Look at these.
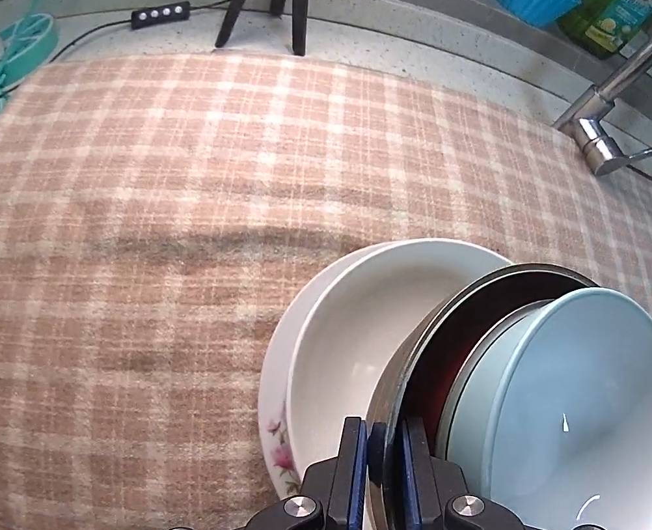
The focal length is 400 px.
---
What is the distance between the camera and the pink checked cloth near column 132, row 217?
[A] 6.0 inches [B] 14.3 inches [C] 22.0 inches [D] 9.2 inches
[D] 9.2 inches
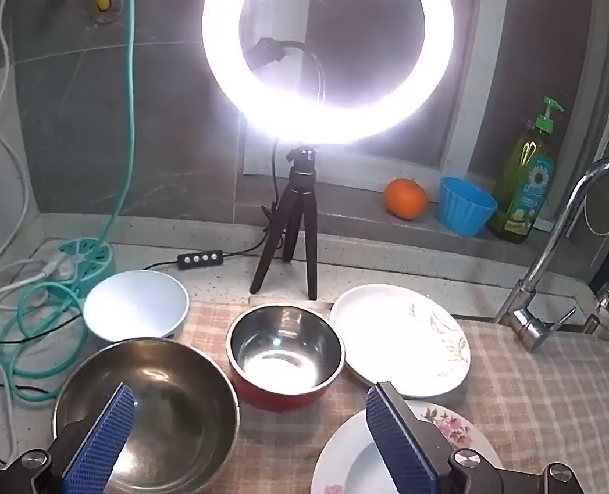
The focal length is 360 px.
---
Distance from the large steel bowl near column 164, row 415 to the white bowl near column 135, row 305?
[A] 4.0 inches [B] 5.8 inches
[B] 5.8 inches
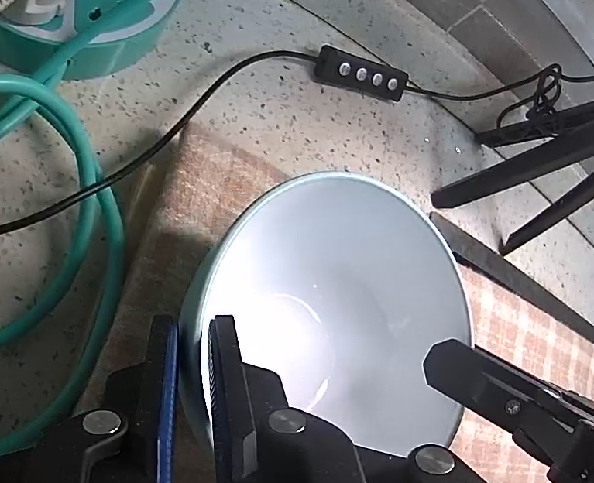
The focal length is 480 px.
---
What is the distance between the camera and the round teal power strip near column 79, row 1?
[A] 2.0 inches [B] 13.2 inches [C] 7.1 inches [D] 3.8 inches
[C] 7.1 inches
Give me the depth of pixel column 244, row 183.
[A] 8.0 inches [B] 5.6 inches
[A] 8.0 inches
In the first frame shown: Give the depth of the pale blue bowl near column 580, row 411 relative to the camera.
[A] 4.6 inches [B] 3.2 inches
[A] 4.6 inches
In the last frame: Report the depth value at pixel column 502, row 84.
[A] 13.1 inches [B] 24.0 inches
[A] 13.1 inches
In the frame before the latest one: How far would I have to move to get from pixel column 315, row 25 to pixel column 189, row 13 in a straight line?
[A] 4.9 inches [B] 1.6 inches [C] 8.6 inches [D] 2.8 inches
[C] 8.6 inches
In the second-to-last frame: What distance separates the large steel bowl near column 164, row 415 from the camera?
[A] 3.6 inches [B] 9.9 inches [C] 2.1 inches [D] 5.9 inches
[B] 9.9 inches
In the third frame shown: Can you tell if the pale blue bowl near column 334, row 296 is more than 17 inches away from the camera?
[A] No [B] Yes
[A] No
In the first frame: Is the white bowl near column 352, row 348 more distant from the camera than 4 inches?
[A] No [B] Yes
[B] Yes
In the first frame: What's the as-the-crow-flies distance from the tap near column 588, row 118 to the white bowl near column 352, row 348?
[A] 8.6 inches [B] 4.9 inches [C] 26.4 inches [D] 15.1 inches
[D] 15.1 inches
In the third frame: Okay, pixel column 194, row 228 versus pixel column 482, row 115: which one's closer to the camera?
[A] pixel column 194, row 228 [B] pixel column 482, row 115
[A] pixel column 194, row 228
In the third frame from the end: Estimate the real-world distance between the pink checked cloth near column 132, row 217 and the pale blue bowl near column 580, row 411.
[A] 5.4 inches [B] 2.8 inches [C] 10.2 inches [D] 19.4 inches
[C] 10.2 inches
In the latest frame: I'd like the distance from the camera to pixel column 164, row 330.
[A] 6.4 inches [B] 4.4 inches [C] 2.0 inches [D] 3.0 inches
[B] 4.4 inches
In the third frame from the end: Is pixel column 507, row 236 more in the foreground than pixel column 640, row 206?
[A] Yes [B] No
[A] Yes
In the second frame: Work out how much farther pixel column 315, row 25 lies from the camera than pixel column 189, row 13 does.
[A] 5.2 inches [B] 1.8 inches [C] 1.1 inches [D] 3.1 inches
[A] 5.2 inches
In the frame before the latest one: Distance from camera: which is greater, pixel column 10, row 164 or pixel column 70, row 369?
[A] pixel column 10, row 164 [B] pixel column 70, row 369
[A] pixel column 10, row 164
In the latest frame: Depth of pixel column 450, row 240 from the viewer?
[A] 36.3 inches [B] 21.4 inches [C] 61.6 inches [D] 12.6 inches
[D] 12.6 inches
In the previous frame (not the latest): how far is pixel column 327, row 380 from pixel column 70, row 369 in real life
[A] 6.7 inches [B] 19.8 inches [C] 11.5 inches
[C] 11.5 inches
